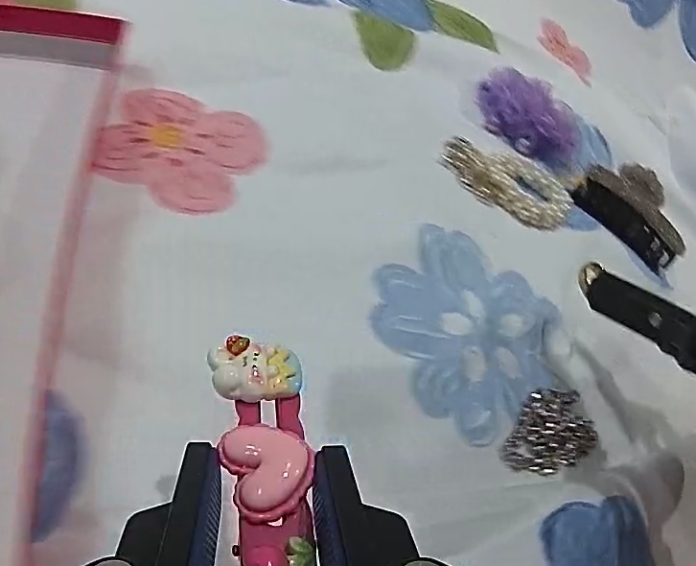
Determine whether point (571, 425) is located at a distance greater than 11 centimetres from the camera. Yep.
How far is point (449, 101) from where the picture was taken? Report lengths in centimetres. 38.1 centimetres.
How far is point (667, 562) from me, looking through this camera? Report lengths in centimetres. 22.5 centimetres.
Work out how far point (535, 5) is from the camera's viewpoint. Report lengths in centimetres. 56.8 centimetres.
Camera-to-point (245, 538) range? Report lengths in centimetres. 10.8 centimetres.
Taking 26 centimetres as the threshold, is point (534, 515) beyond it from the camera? Nope.
